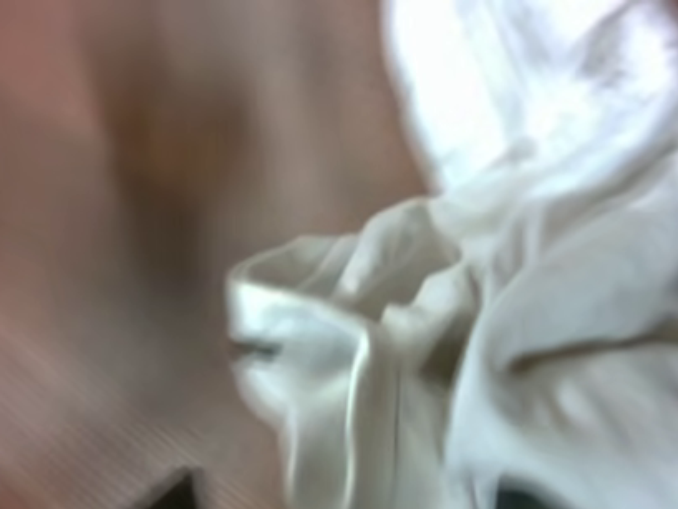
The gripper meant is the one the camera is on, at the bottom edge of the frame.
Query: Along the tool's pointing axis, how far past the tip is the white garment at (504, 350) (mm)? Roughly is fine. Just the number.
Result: 132
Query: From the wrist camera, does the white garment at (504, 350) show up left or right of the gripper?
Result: right
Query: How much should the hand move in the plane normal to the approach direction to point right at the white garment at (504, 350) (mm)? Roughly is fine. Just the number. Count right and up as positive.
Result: [63, -47]
